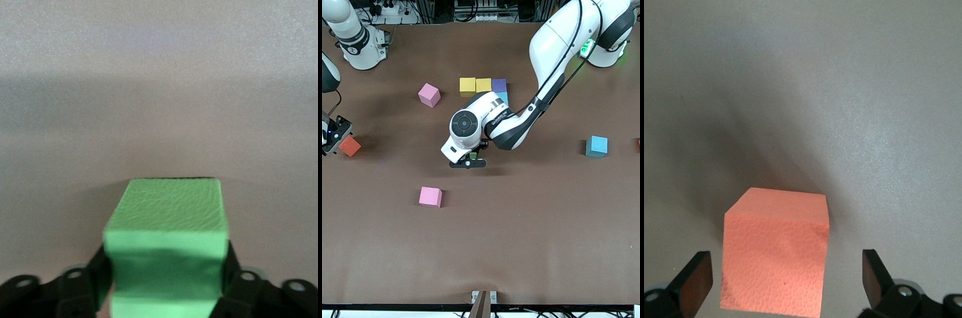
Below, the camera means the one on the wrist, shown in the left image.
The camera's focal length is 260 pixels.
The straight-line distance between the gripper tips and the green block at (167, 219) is 5.0cm.
